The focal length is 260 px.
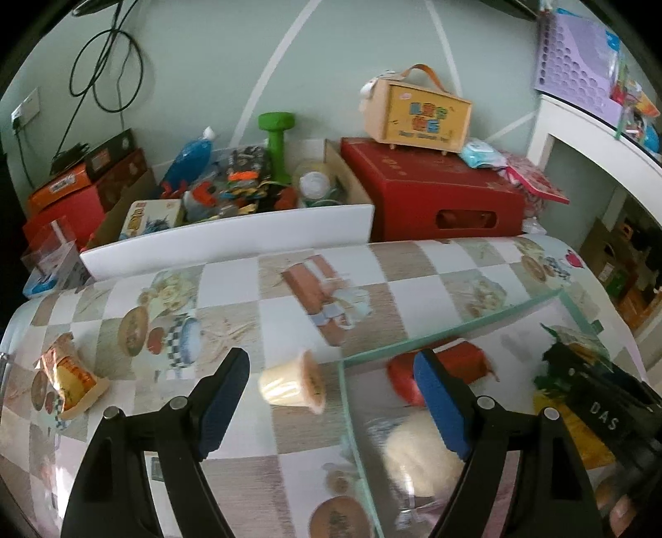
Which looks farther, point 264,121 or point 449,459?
point 264,121

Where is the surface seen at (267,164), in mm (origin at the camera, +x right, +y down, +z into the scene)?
(-119, -228, 436)

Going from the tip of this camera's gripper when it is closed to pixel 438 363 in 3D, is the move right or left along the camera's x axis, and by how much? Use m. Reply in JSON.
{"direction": "right", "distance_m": 0.046}

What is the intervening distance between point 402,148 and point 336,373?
45.6 centimetres

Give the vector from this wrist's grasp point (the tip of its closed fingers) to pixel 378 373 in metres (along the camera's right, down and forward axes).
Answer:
(0.036, 0.032, 0.049)

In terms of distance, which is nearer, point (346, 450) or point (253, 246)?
point (346, 450)

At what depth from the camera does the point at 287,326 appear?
20.7 centimetres

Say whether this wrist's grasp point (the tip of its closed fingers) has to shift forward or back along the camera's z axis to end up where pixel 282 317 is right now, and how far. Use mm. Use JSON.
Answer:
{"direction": "forward", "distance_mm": 82}

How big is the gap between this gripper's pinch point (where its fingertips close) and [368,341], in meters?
0.08

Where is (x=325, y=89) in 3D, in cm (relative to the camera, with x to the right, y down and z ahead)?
(-0.9, -39.4, 40.3)

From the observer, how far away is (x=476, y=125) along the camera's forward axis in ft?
1.60

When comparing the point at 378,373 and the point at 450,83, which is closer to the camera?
the point at 378,373

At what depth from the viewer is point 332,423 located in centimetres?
15.9

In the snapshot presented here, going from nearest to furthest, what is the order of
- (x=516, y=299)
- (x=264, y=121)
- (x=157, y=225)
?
1. (x=516, y=299)
2. (x=157, y=225)
3. (x=264, y=121)

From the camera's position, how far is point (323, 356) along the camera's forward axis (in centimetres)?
19.4

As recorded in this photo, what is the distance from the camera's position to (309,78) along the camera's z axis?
37.9 centimetres

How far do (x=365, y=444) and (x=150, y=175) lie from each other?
2.026ft

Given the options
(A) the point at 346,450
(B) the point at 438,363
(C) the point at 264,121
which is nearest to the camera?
(B) the point at 438,363

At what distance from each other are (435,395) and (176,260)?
291 millimetres

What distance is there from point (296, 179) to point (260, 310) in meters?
0.23

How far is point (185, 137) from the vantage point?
410 millimetres

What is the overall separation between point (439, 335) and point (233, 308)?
6.82 inches

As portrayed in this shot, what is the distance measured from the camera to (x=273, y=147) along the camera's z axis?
433 millimetres

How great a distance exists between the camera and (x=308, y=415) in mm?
162

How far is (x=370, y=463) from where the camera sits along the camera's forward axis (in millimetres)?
130

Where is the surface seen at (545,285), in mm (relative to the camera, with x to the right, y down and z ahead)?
(291, 1, 251)

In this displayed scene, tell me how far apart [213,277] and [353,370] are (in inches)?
6.36
